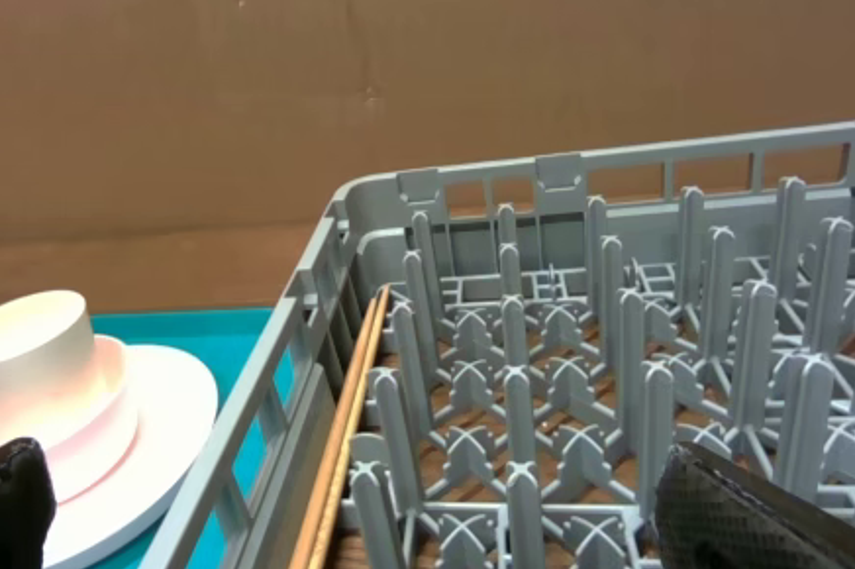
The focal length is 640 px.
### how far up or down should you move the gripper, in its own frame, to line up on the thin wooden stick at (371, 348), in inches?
Move the gripper 6in down.

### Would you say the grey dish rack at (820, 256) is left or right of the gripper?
Right, I think.

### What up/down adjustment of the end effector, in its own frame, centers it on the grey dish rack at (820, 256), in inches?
It's 3in down in the gripper's frame.

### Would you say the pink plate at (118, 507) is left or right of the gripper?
Left, I think.

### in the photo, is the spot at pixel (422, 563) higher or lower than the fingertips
The spot at pixel (422, 563) is lower in the photo.

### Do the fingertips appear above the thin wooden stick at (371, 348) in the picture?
No.

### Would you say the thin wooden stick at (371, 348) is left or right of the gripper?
Right, I think.

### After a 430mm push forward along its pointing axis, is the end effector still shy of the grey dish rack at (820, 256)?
no

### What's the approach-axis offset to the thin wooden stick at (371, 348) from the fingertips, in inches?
About 10in, forward only.

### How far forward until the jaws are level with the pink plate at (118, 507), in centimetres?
17cm or so.

